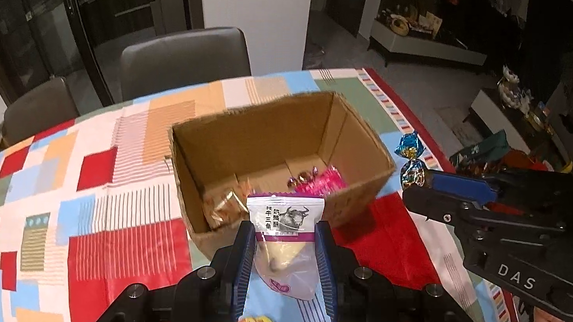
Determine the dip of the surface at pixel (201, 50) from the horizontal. 60°
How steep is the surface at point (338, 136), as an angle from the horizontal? 90°
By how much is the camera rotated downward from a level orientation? 53°
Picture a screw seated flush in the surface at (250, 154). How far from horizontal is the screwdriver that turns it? 1°
